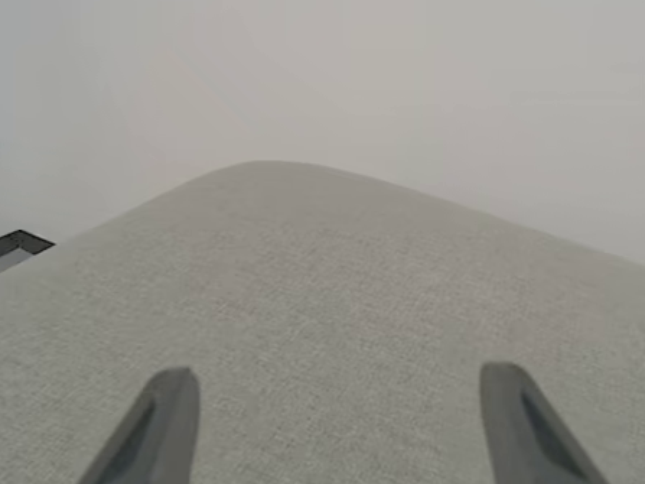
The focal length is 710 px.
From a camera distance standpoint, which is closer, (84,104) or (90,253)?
(90,253)

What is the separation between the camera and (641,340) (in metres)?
0.375

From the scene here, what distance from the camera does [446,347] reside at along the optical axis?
343 mm

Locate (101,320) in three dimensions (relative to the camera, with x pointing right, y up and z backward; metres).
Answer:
(-0.103, -0.037, -0.332)

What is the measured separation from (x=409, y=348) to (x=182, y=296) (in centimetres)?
11.6

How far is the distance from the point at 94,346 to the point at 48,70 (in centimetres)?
68.9

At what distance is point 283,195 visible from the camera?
1.599 feet

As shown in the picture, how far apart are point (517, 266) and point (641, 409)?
135 millimetres

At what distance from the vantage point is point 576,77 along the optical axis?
658 millimetres

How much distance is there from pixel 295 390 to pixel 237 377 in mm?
26

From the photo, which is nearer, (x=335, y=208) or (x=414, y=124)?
(x=335, y=208)

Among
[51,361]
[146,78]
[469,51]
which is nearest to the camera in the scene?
[51,361]

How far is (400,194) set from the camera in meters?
0.520

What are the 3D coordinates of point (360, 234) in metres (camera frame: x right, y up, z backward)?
(0.023, 0.004, -0.442)

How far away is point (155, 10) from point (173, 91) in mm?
91

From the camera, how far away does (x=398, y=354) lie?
1.090ft

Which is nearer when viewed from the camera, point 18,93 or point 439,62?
point 439,62

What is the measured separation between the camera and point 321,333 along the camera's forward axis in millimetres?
342

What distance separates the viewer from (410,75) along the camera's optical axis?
72.1 cm

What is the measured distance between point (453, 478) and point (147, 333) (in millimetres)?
151

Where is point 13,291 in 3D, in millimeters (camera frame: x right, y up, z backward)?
(-150, -24, -346)

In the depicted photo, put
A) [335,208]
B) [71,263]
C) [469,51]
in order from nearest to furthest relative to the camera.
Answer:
[71,263] < [335,208] < [469,51]

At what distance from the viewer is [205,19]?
78.9 centimetres
